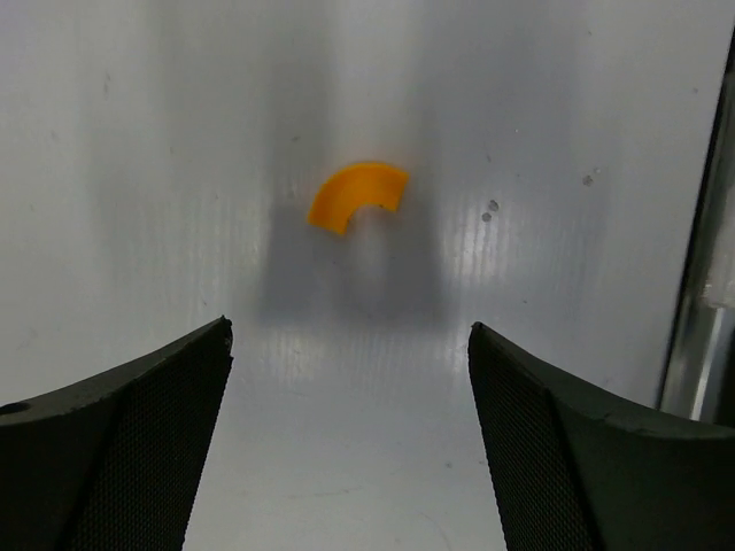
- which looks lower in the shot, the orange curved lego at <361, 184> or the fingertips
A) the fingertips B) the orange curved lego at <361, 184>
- A
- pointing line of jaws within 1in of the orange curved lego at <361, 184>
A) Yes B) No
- A
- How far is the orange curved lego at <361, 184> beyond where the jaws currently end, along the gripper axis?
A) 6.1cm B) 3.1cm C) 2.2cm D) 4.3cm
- A
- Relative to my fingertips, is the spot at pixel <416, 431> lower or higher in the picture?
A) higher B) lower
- B
